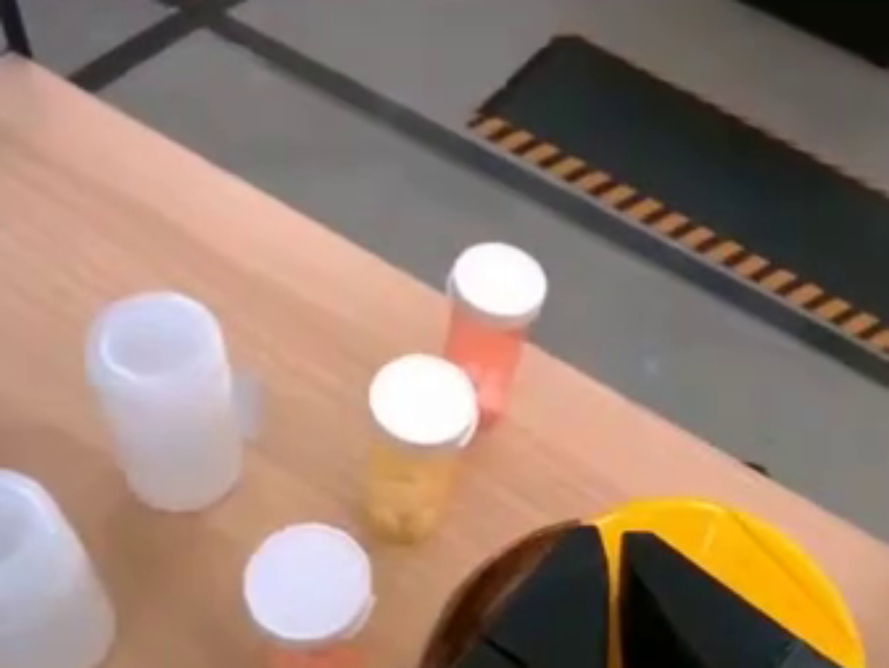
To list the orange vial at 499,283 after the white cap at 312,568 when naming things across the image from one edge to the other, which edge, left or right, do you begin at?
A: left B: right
A: left
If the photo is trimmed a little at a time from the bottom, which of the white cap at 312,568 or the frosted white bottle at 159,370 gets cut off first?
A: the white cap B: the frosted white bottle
A: the white cap
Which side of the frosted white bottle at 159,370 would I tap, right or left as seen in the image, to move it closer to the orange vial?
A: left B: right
A: left
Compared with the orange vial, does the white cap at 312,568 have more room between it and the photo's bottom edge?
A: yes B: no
B: no
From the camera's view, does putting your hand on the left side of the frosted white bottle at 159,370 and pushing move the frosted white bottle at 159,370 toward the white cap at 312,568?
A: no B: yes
B: yes
